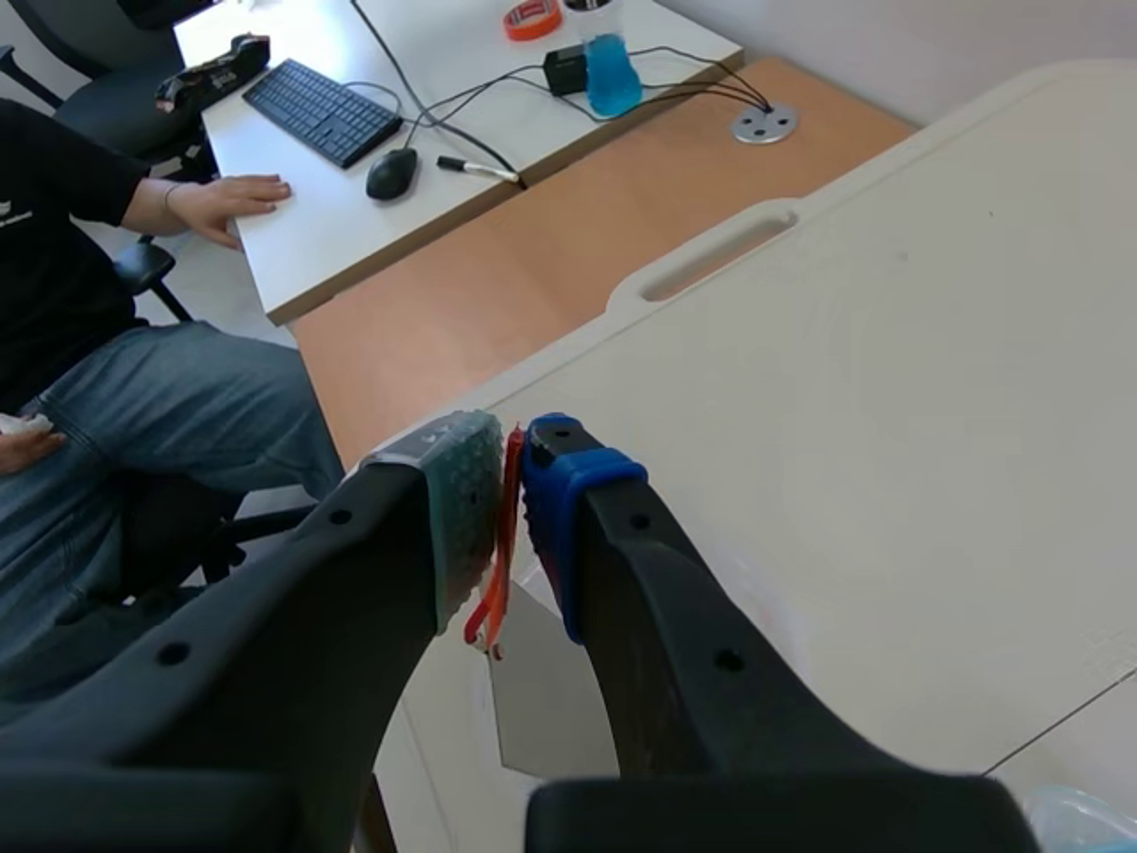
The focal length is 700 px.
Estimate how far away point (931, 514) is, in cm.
29.4
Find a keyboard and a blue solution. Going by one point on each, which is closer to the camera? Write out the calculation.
Keyboard: pixel (317, 111), depth ≈ 107.3 cm
Blue solution: pixel (613, 80), depth ≈ 86.8 cm
Comparison: 86.8 < 107.3
Answer: blue solution
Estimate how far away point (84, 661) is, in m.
0.94
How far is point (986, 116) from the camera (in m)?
0.42
